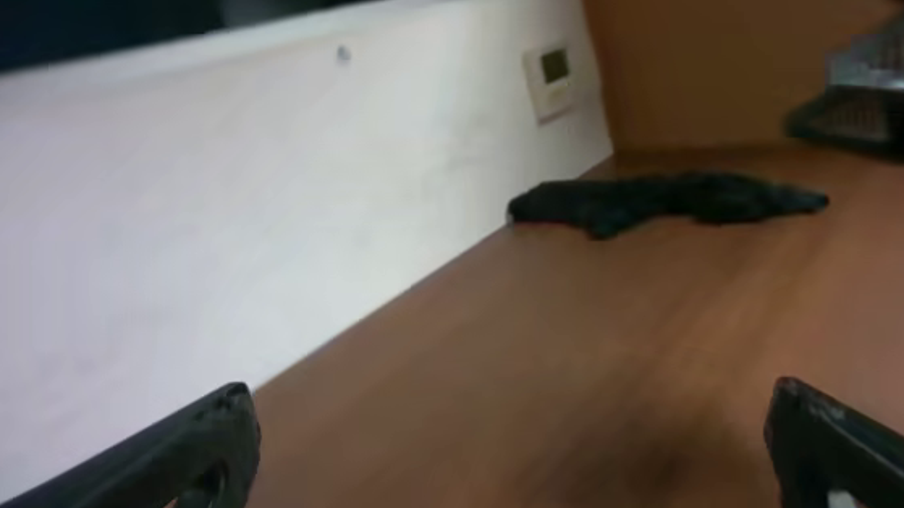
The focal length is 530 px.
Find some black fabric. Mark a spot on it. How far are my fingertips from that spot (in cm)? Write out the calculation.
Where the fingertips would meet: pixel (510, 409), depth: about 9.5 cm
Black fabric: pixel (720, 198), depth: about 71.0 cm
Ahead = object depth - fingertip depth = 71.0 - 9.5 = 61.5 cm
Right of the fingertips: about 27.8 cm
Down from the fingertips: about -6.8 cm
Total distance = sqrt(ahead^2 + right^2 + down^2) = sqrt(61.5^2 + 27.8^2 + (-6.8)^2) = 67.8 cm
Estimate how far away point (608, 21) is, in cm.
102.5
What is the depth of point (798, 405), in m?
0.085
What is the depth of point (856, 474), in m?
0.071
